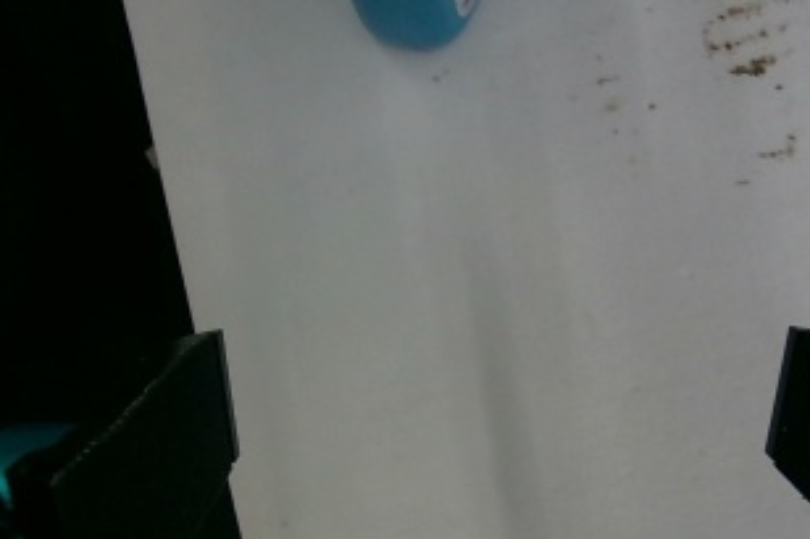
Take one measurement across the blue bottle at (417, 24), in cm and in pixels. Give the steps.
Actual size ≈ 3.7 cm
Edge pixels: (366, 24), (464, 24)
Size in the image = 464 - 366 = 98 px
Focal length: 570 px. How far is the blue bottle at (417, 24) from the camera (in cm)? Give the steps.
Depth = focal length · actual size / size in the image = 570 · 3.7 / 98 = 21.5 cm
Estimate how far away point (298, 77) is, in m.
0.233
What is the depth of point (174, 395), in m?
0.081
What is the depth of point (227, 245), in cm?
23.6
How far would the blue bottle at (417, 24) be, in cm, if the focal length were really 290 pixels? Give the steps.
Depth = focal length · actual size / size in the image = 290 · 3.7 / 98 = 10.9 cm
